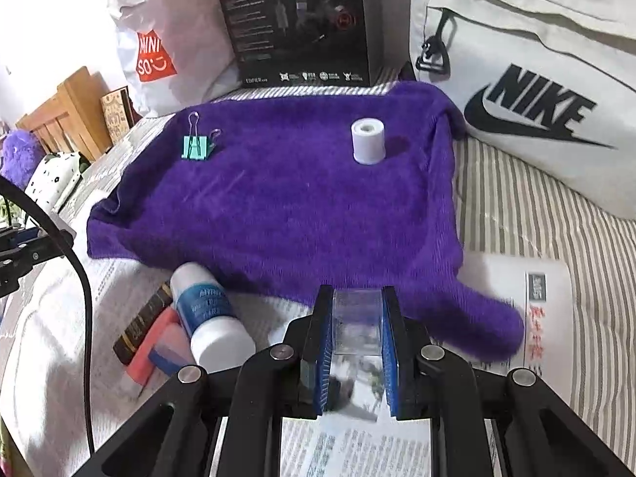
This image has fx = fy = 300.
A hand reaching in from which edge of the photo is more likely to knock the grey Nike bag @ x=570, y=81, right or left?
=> right
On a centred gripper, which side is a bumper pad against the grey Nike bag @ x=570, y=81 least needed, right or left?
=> left
